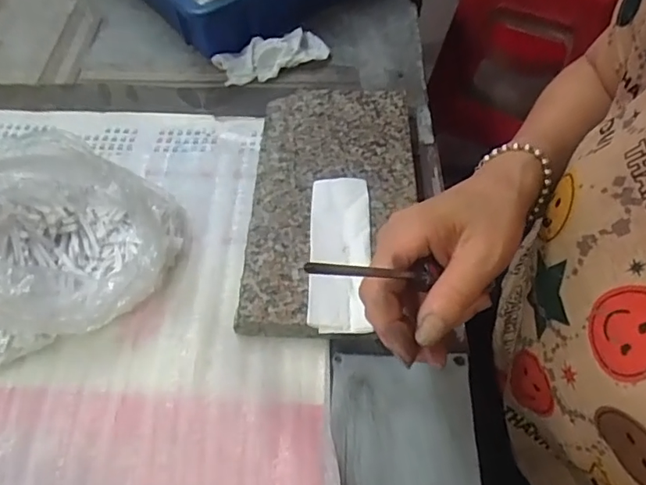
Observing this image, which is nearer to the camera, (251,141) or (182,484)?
(182,484)

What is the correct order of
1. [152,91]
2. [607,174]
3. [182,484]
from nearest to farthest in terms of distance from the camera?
1. [607,174]
2. [182,484]
3. [152,91]

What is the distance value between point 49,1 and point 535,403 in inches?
28.07

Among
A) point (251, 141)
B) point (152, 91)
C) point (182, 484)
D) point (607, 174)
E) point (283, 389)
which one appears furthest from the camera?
point (152, 91)

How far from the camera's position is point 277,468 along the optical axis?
314 millimetres

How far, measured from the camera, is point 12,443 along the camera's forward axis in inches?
13.34

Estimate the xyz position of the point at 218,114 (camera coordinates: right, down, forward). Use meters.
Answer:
(-0.105, -0.128, 0.510)

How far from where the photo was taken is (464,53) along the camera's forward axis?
3.600 ft

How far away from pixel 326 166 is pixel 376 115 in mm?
79

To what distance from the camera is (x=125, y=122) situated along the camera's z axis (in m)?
0.51

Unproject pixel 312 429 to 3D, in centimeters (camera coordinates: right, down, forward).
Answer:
(-0.7, 11.9, 33.4)

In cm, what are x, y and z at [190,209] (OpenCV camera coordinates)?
(-11.3, -2.8, 43.7)

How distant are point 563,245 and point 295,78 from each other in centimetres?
33.2

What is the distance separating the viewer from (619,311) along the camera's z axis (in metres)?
0.28

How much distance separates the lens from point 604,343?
28.1 centimetres

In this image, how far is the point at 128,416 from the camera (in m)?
0.34

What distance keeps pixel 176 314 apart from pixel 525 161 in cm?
26.2

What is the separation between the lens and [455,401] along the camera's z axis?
0.34m

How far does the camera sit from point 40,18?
24.35 inches

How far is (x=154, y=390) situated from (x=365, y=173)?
232mm

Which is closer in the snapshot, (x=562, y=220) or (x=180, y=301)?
(x=562, y=220)

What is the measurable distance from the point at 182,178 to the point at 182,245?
0.282 feet

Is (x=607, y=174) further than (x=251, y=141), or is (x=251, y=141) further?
(x=251, y=141)
